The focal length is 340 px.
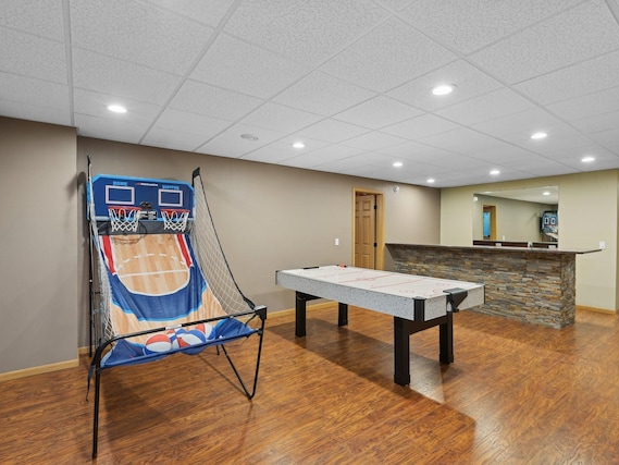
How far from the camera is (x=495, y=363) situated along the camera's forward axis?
3.42 m

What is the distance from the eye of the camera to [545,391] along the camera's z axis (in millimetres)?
2803

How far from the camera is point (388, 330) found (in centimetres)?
451

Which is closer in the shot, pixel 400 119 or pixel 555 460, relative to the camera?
pixel 555 460

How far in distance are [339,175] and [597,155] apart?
362 centimetres

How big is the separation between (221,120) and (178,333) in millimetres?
1925

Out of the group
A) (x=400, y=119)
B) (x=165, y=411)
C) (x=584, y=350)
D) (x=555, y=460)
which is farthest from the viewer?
(x=584, y=350)

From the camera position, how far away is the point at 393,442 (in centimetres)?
216

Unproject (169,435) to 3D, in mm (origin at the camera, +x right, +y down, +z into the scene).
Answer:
(-927, 1336, 2261)

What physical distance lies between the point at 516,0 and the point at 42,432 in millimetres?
3685

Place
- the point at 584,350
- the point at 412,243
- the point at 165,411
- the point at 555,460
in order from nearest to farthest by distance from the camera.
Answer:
the point at 555,460 → the point at 165,411 → the point at 584,350 → the point at 412,243

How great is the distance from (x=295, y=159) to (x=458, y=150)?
2170mm

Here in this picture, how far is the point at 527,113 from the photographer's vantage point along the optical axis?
9.59ft

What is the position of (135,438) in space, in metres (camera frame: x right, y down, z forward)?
(-1.13, 1.34, 2.23)

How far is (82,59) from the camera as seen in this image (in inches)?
81.2

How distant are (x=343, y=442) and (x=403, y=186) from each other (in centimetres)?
583

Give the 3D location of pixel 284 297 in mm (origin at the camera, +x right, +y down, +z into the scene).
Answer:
(-390, 1015, 5312)

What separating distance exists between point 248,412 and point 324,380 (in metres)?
0.78

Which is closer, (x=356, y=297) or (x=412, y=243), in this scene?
(x=356, y=297)

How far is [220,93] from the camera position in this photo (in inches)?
101

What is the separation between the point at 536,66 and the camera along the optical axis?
209 cm

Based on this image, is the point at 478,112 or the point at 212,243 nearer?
the point at 478,112

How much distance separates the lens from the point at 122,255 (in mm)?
3551
